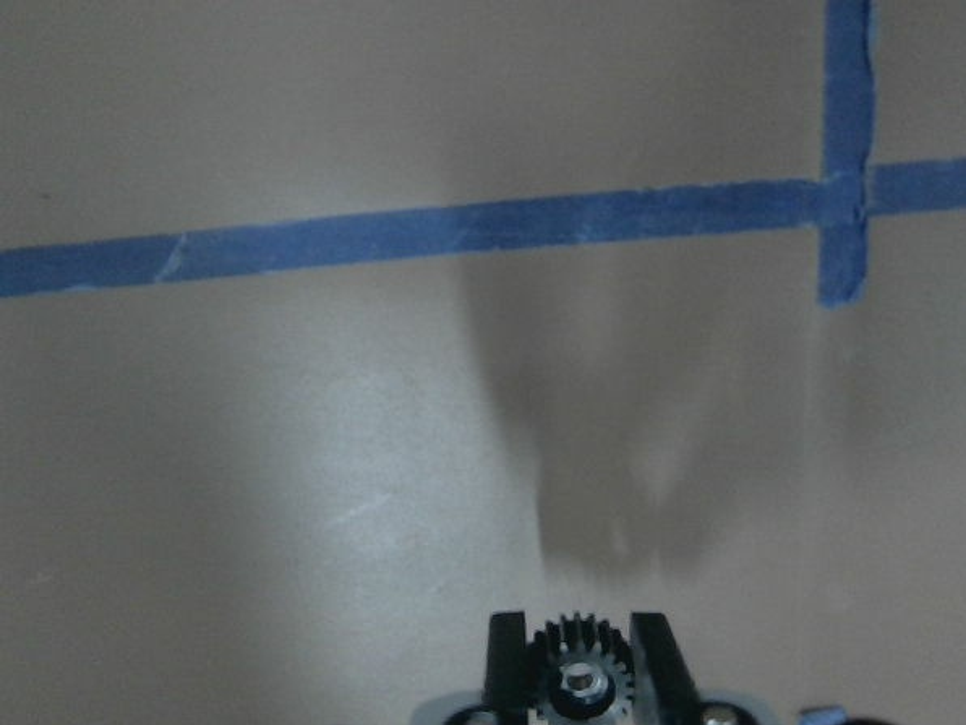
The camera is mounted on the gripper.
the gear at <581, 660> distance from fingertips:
0.4 in
